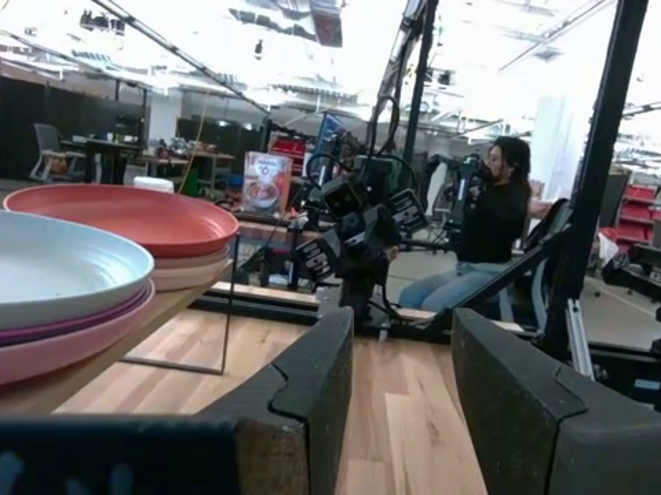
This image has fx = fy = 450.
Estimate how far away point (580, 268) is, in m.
0.780
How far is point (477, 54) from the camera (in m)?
4.294
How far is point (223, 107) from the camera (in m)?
4.409
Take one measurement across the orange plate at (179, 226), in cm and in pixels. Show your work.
True size ≈ 19.8 cm
Opposite edges: (22, 189), (227, 241)
Size in the image = √((227 - 22)² + (241 - 189)²) = 211 px
